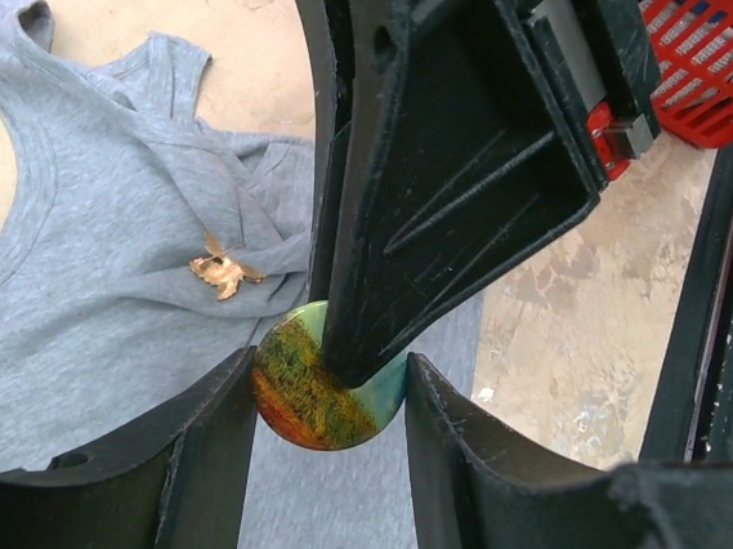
Q: depth from camera for the spot at pixel (709, 239)
A: 419mm
Q: What distance separates the spot at pixel (304, 206) from the spot at pixel (630, 273)?
A: 254mm
Q: Which one is more distant from the lens: the spot at pixel (630, 273) or the spot at pixel (271, 303)?
A: the spot at pixel (630, 273)
Q: How much farther from the viewer is the spot at pixel (369, 260) than the spot at pixel (437, 500)?
A: 31mm
Q: I need to know which of the spot at pixel (83, 388) and the spot at pixel (304, 206) is farther from the camera.
A: the spot at pixel (304, 206)
Q: Please estimate how far the spot at pixel (709, 239) lies from the spot at pixel (437, 500).
A: 433mm
